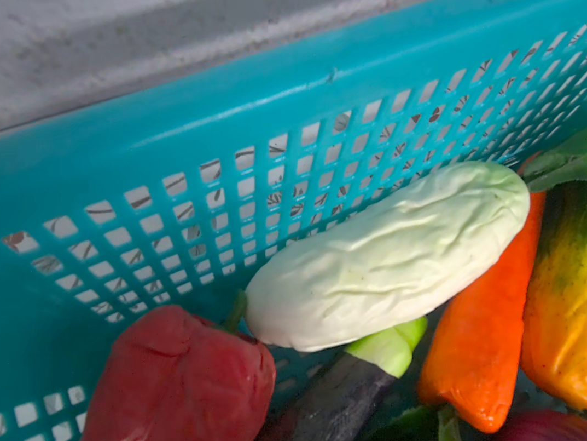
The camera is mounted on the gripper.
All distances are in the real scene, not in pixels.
### Distance of the spot at (284, 205) relative to the spot at (262, 325)?
Somewhere around 5 cm.

### For this image, is the camera closer to the spot at (24, 118) or not, when compared with the spot at (262, 325)?
no

### Tell me whether the spot at (190, 252) is closer to the camera than the spot at (513, 359).
yes

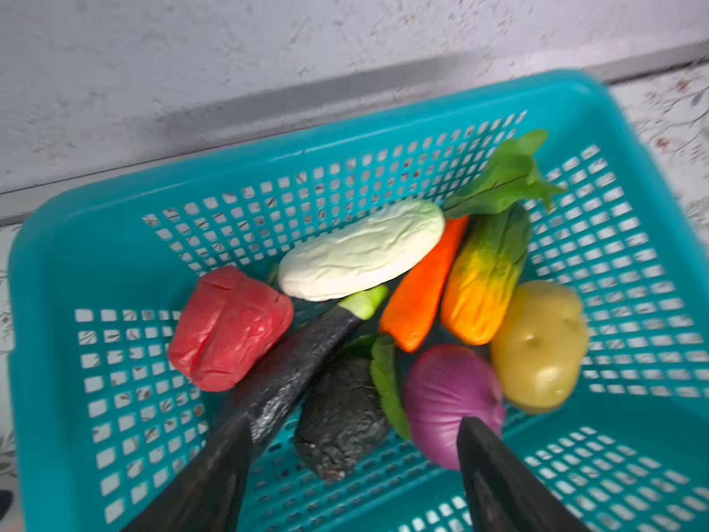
### Distance of the spot at (564, 301) relative to the spot at (650, 337)?
Somewhere around 5 cm.

### For this image, is the camera closer to the spot at (169, 65) or not, when compared with the spot at (41, 339)?
no

### Tell me whether the spot at (564, 301) is closer to the camera than the spot at (337, 157).
no

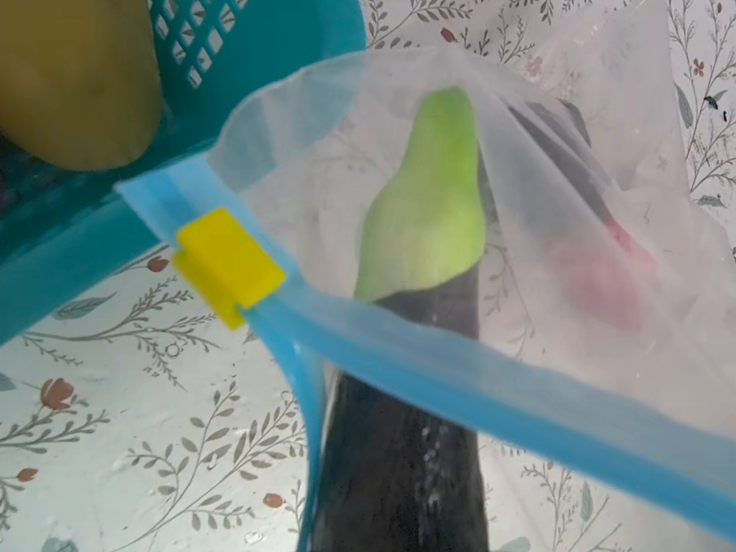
### Distance of the spot at (17, 408) relative to the spot at (515, 545)?
Somewhere around 26 cm.

### For this image, is the camera closer to the spot at (104, 228) or not, when compared with the spot at (142, 394)?
yes

### Tell me whether the spot at (222, 20) is closer to the camera than the spot at (515, 545).
yes

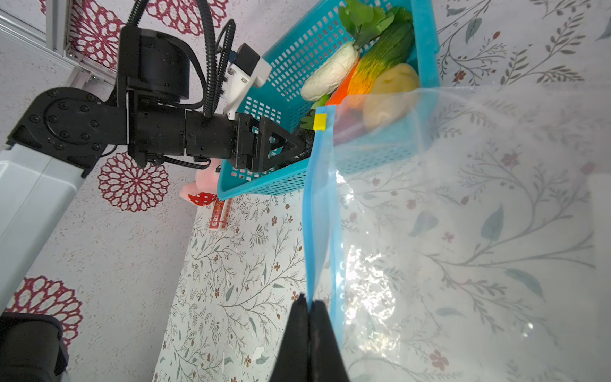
### Distance of the spot at (288, 269) relative to the spot at (255, 279)?
Somewhere around 9 cm.

### For this image, is the camera closer to the spot at (91, 230) or not, when compared with the spot at (262, 277)?
no

### Tell me whether the spot at (255, 279) is closer to the camera than the spot at (198, 315).
yes

